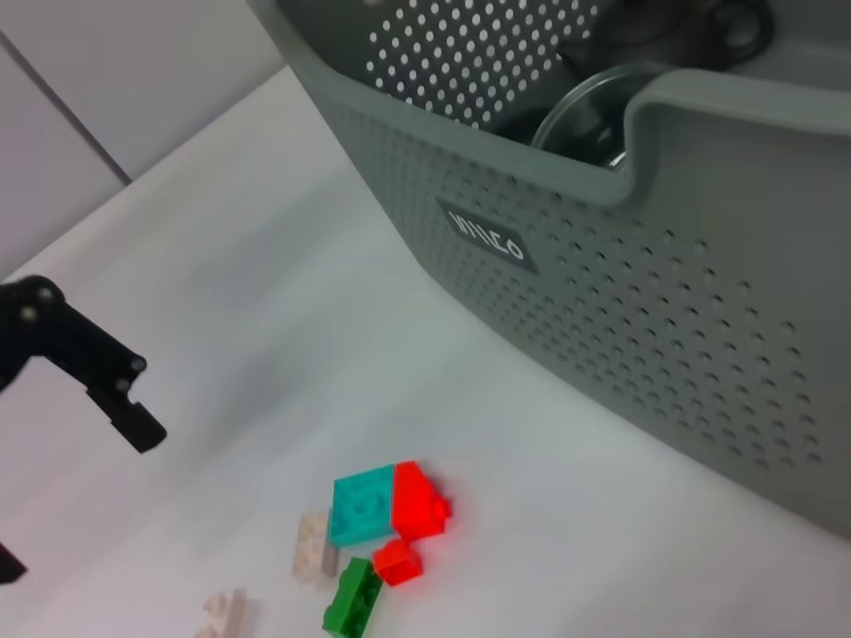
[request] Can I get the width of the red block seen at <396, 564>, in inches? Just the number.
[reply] 0.7
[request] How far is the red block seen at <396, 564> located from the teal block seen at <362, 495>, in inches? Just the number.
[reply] 1.7
